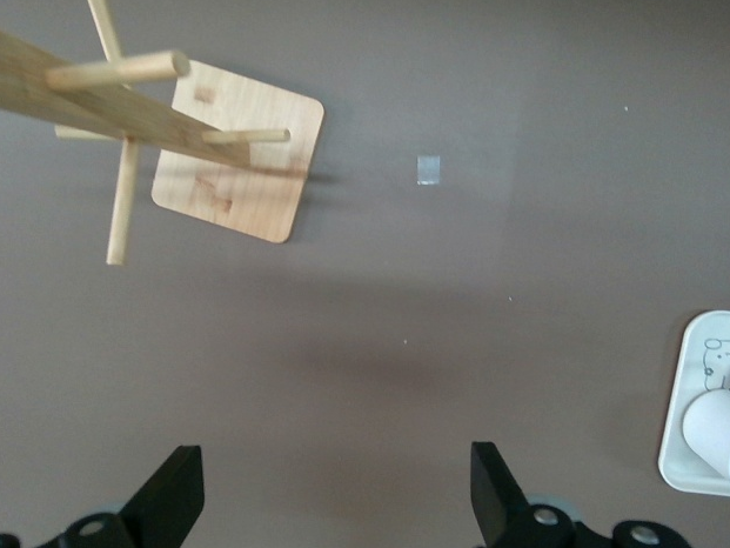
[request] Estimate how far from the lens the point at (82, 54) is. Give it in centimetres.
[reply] The point at (82, 54) lies at roughly 49.7 centimeters from the camera.
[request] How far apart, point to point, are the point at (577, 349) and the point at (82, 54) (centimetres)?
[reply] Going straight from the point at (577, 349) to the point at (82, 54) covers 64.1 centimeters.
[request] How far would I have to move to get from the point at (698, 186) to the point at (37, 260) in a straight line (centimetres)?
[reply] Measured point to point, the point at (698, 186) and the point at (37, 260) are 75.3 centimeters apart.
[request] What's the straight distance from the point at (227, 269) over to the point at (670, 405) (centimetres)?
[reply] Measured point to point, the point at (227, 269) and the point at (670, 405) are 53.6 centimeters apart.
